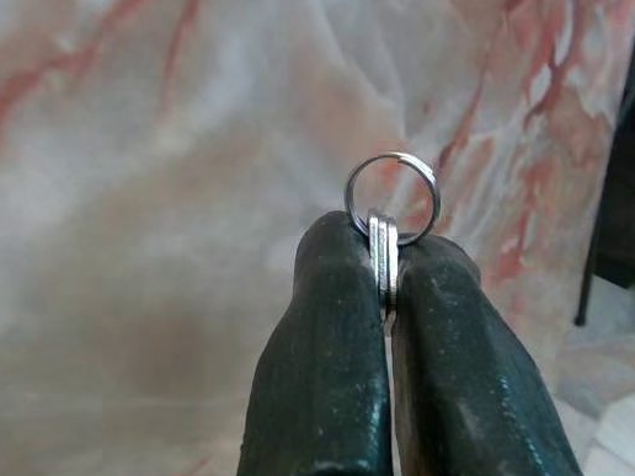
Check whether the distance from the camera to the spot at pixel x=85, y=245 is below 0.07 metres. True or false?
false

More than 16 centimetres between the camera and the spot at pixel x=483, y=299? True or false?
false

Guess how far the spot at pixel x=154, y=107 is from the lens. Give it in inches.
The spot at pixel x=154, y=107 sits about 5.1 inches away.

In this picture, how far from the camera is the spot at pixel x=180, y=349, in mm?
Depth: 161 millimetres.

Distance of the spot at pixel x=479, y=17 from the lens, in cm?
22.2 centimetres, roughly.

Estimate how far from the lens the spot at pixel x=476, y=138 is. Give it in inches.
I'd say 10.0 inches.

